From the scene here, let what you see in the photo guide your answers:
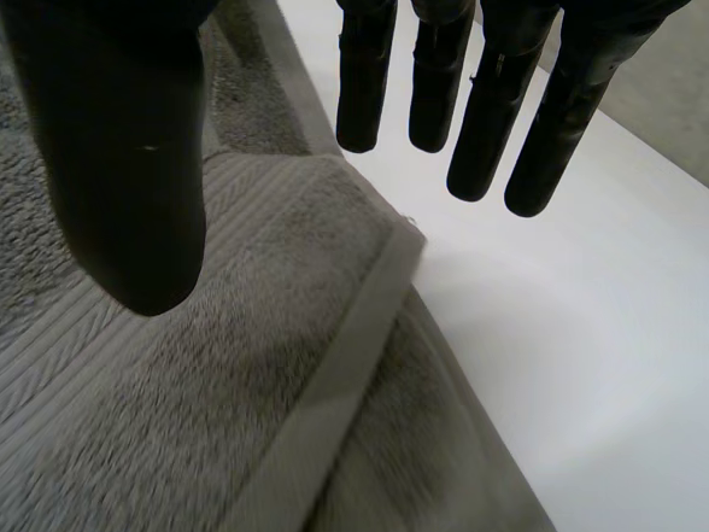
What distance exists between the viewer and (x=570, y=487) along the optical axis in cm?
23.3

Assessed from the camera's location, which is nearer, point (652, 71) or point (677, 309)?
point (677, 309)

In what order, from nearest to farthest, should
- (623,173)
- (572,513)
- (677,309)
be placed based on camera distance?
(572,513)
(677,309)
(623,173)

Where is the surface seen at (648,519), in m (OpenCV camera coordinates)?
(0.144, 0.124, 0.229)

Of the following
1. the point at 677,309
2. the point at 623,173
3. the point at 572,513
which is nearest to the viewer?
the point at 572,513

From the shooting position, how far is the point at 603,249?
1.119ft

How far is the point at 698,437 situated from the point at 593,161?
0.934 ft

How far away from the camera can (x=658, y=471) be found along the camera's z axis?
0.808ft

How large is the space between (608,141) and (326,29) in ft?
1.09

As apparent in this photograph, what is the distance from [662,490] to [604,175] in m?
0.29

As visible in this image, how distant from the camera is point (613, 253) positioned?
34.0 centimetres

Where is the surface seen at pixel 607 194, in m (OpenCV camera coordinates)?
(0.220, -0.062, 0.410)

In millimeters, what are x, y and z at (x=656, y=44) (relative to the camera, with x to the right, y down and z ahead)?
(358, -263, 555)

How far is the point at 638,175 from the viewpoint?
477 millimetres

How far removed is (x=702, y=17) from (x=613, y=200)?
0.959ft

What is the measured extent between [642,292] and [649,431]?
0.334 ft

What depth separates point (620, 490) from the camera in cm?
23.6

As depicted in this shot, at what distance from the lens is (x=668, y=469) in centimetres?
24.8

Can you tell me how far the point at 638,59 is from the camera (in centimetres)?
57.5

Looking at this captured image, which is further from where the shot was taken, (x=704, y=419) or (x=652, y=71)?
(x=652, y=71)

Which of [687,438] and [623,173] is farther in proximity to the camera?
[623,173]

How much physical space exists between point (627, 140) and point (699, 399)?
15.05 inches

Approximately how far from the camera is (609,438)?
0.25 m
